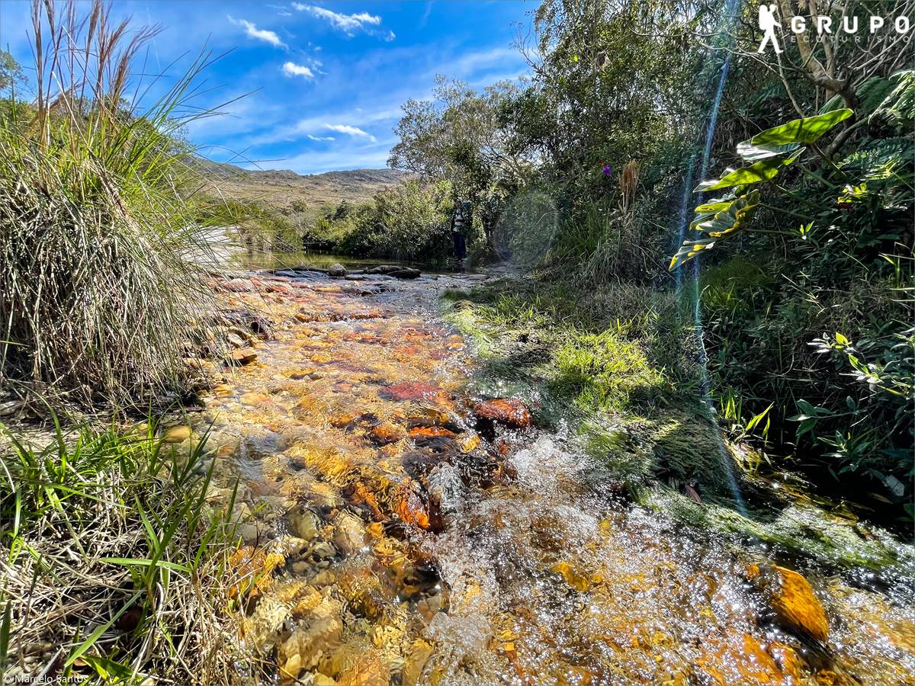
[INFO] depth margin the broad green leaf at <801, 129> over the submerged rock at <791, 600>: 35.8 centimetres.
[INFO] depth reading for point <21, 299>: 121.1 centimetres.
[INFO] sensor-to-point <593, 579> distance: 107.8 centimetres.
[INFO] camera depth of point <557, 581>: 107.9 centimetres.
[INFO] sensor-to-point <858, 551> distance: 116.5 centimetres.
